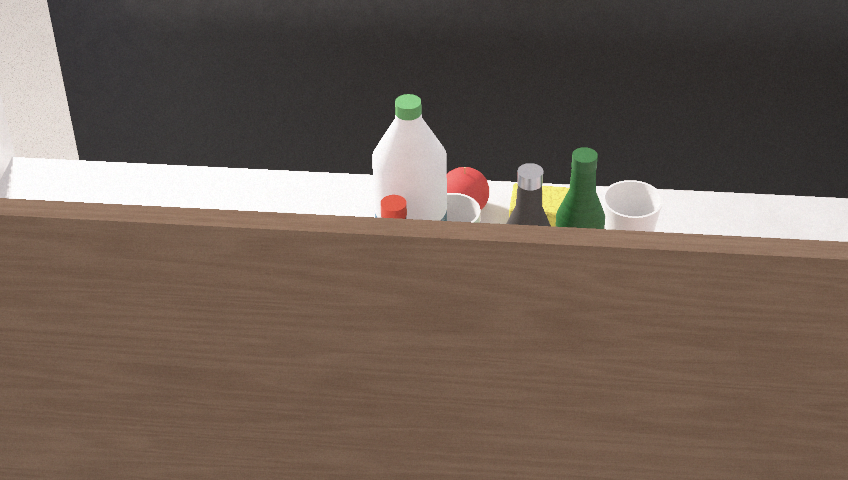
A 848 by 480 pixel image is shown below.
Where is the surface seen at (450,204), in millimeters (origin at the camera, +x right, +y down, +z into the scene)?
(34, -46, 1951)

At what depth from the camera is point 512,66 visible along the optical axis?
234.0 cm

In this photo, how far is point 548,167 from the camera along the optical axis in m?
2.461

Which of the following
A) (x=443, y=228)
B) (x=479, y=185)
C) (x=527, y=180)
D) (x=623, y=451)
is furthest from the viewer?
(x=479, y=185)

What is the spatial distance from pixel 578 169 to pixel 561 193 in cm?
25.8

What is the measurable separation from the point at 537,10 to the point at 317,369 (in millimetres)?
1190

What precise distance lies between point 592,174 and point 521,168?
0.291 ft

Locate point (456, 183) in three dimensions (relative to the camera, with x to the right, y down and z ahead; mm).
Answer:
(44, -76, 2019)

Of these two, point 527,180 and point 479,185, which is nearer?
point 527,180

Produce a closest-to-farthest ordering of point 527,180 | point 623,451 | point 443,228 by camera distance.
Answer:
point 443,228 → point 623,451 → point 527,180

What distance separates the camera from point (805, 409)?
1.175 metres

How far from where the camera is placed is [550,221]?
79.15 inches

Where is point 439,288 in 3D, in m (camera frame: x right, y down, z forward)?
(0.012, 0.036, 1.130)

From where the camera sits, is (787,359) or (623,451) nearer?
(787,359)

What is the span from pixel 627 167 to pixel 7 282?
4.727ft

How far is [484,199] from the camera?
2030 millimetres

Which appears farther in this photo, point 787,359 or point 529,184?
point 529,184

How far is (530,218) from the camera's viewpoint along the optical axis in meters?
1.779

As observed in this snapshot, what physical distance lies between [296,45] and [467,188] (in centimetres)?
48.6

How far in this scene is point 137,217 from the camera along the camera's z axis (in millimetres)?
1121

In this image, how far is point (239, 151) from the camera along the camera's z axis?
2.502m

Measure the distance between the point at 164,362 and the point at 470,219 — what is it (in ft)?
2.624

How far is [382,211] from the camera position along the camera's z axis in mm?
1711
